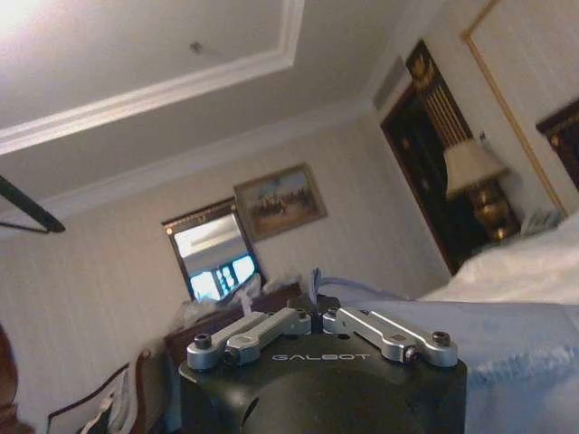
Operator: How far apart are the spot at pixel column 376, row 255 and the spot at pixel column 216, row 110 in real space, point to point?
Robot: Looks like 6.9 ft.
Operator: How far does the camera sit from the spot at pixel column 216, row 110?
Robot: It's roughly 10.3 ft from the lens.
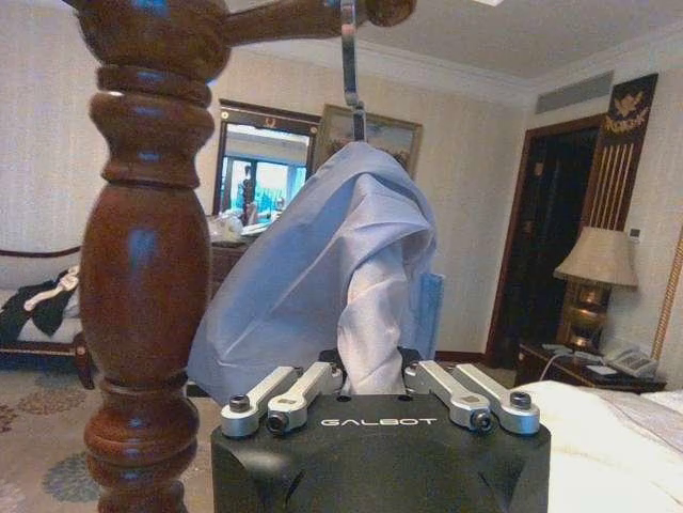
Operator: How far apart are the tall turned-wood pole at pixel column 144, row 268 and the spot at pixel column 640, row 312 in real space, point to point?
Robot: Looks like 9.4 ft.
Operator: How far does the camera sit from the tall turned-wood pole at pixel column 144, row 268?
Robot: It's roughly 0.8 ft from the lens.
